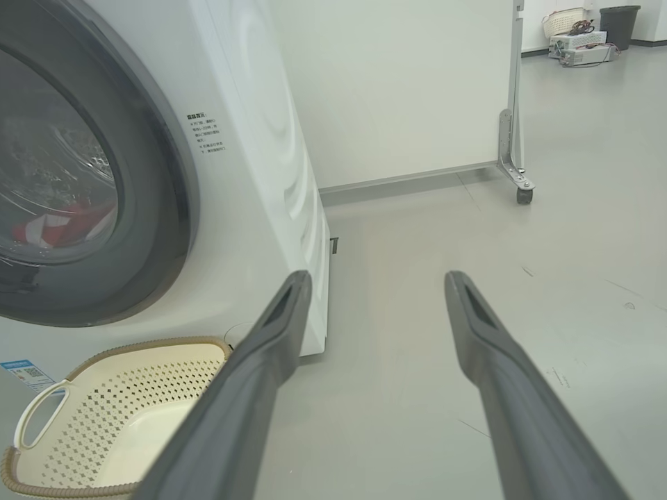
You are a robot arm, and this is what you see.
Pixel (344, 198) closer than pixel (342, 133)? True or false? False.
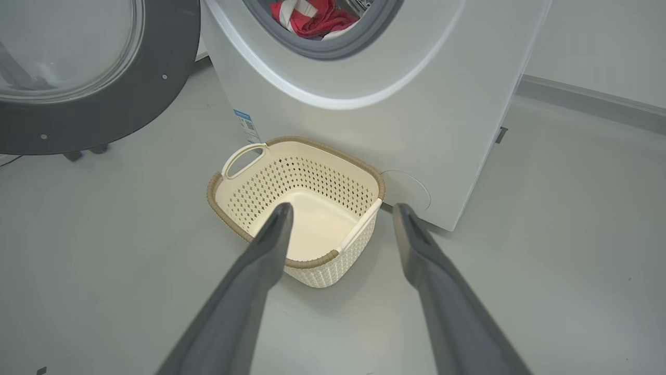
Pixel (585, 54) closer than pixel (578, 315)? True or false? False.
